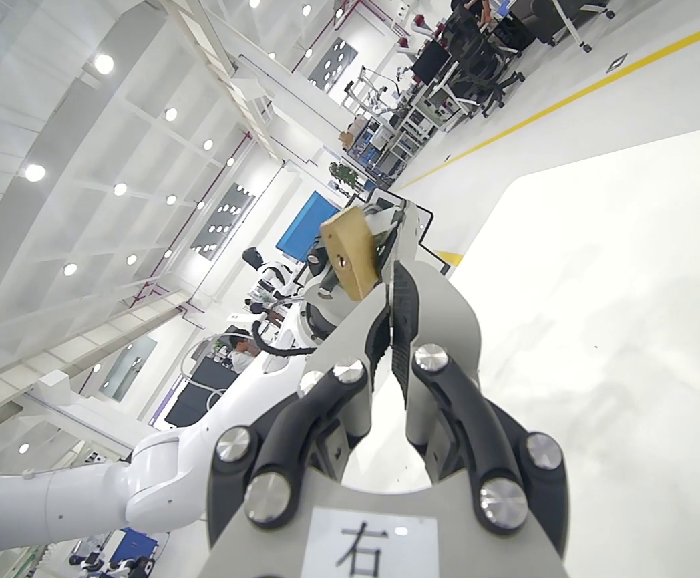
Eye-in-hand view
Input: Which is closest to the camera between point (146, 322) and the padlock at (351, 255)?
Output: The padlock at (351, 255).
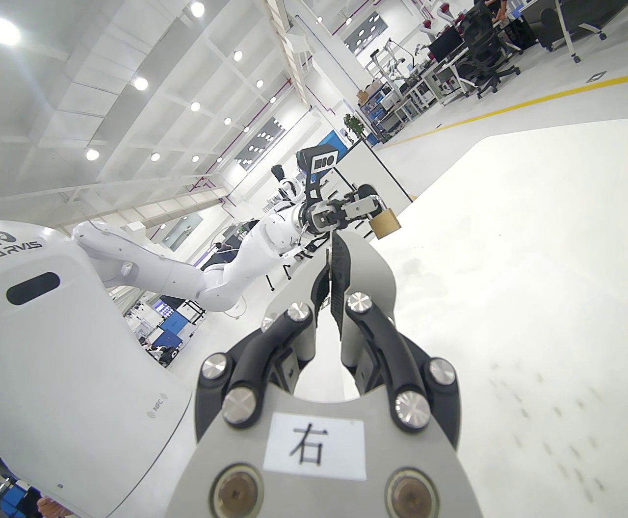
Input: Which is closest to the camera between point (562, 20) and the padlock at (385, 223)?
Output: The padlock at (385, 223).
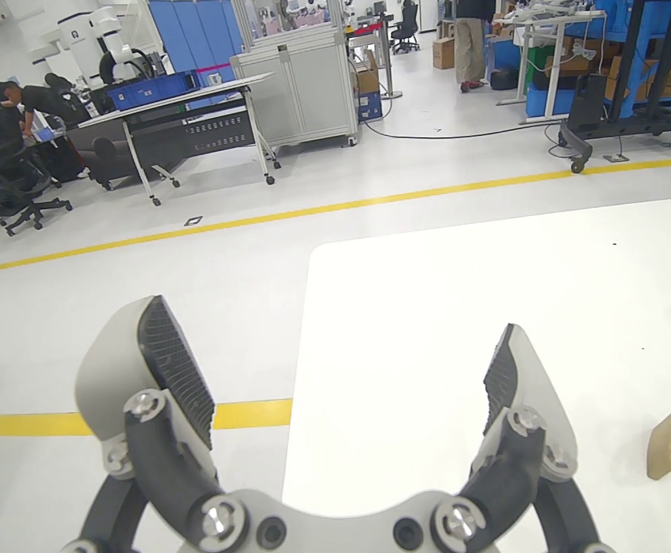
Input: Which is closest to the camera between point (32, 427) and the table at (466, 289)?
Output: The table at (466, 289).
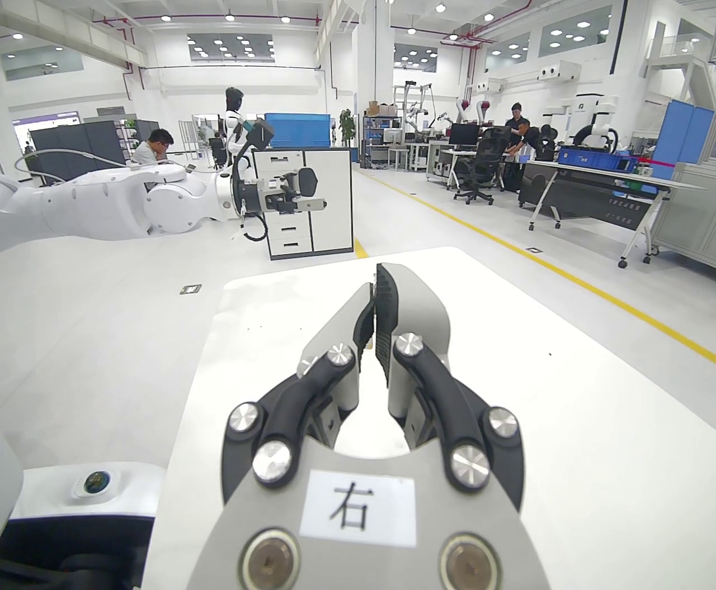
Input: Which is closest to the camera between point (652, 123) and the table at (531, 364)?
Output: The table at (531, 364).
